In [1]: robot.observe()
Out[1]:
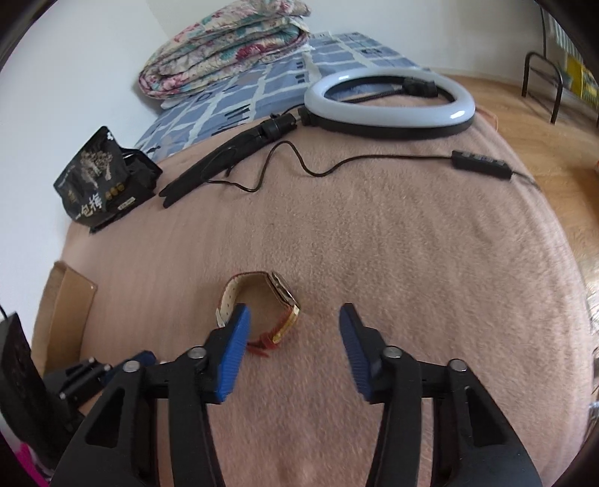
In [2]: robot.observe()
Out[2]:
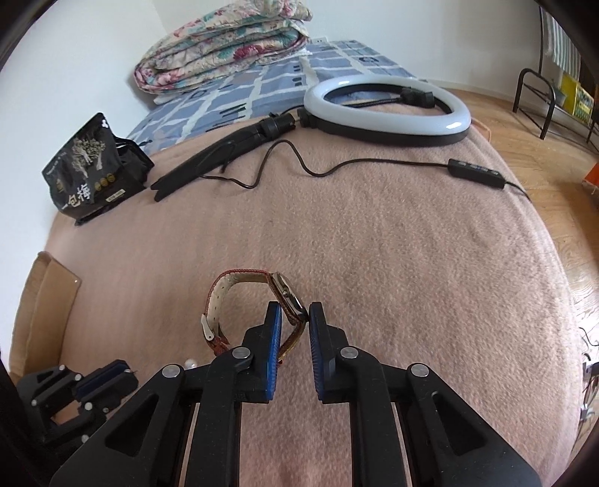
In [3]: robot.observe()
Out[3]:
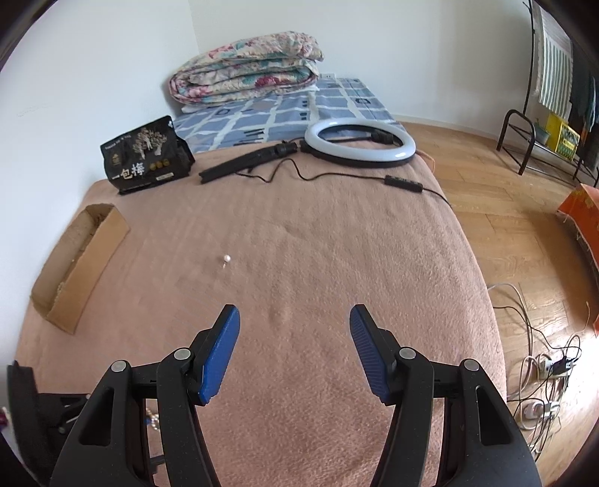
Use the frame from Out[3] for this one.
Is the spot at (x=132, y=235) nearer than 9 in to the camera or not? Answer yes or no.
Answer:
No
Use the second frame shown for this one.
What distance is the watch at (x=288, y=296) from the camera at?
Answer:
About 4.6 in
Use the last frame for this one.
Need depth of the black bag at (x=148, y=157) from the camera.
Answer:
About 16.5 in
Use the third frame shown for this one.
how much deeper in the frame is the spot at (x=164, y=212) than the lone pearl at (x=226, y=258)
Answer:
About 3.8 in
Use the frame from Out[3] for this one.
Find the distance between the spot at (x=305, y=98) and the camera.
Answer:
About 31.6 in
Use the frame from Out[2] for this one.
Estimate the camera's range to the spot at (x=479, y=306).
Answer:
About 4.6 in
